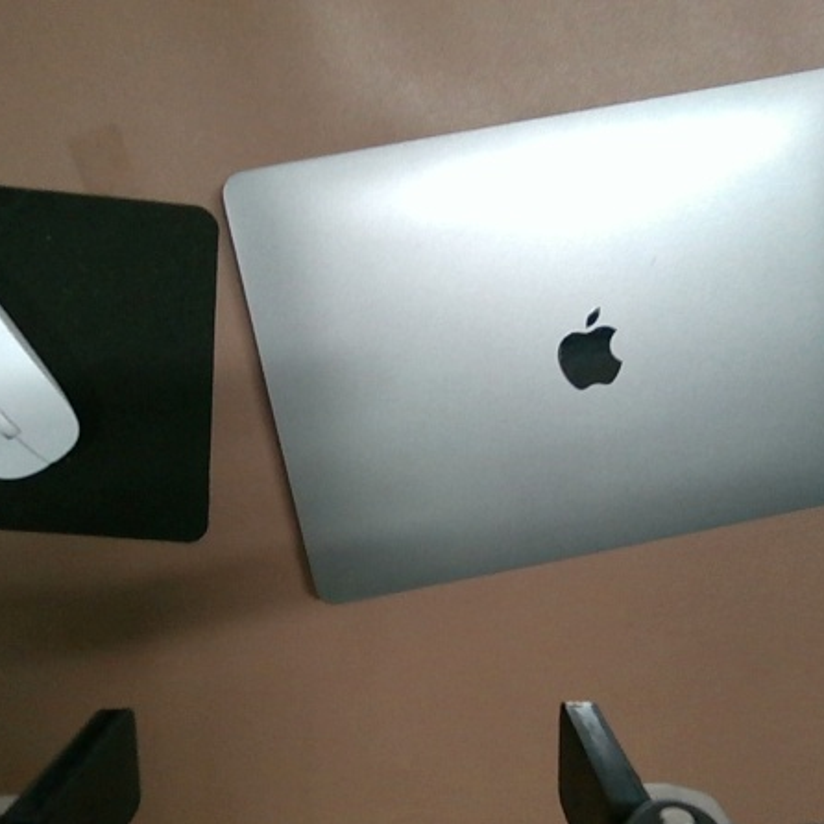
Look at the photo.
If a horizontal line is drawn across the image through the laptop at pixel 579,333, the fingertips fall below it.
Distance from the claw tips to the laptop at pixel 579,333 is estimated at 234 mm.
